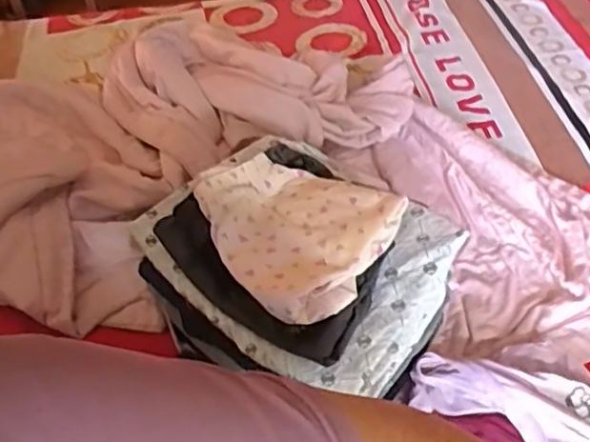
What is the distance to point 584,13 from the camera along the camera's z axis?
4.354ft

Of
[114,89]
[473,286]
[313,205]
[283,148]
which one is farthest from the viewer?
[114,89]

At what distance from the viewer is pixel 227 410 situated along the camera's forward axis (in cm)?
22.1

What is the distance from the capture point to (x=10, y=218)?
901 mm

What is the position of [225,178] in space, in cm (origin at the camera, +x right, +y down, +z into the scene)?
(-7.1, -4.3, 64.7)

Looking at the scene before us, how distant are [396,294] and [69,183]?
558 millimetres

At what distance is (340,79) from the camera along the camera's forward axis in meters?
1.061

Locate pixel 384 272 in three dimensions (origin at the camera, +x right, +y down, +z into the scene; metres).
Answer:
(0.087, 0.050, 0.613)

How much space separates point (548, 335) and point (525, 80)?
2.005ft

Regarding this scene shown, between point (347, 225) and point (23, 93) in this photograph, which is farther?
point (23, 93)

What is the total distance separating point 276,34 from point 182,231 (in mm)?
818

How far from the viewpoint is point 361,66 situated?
126.2 centimetres

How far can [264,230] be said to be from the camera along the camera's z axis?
0.631 m

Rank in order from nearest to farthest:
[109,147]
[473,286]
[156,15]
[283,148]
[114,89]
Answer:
[283,148]
[473,286]
[109,147]
[114,89]
[156,15]

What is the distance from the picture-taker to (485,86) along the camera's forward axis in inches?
46.24

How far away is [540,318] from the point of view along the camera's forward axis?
0.812 meters

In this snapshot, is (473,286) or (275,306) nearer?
(275,306)

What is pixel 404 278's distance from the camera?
600mm

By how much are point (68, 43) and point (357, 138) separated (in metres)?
0.684

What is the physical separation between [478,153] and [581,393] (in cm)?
45.0

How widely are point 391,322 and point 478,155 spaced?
534 millimetres

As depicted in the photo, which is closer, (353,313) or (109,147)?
(353,313)

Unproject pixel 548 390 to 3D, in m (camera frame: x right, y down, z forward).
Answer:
(0.277, 0.185, 0.696)
